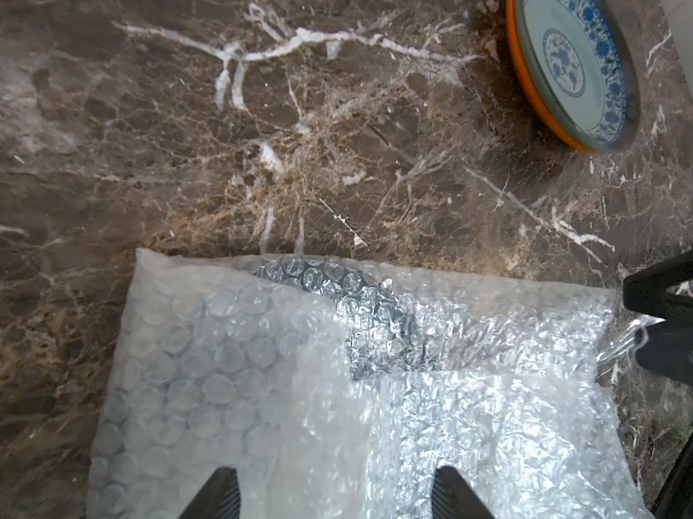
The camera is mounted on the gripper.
Against the orange plate at <571, 142>, is the bubble wrap at <332, 376> down or up in the picture? -> Down.
Look at the bubble wrap at <332, 376>. Is the orange plate at <571, 142> closer to the camera than that, or farther? -> Farther.
The bubble wrap at <332, 376> stays put; if you carried the orange plate at <571, 142> there, would you move it right or left across the image? -> Left.
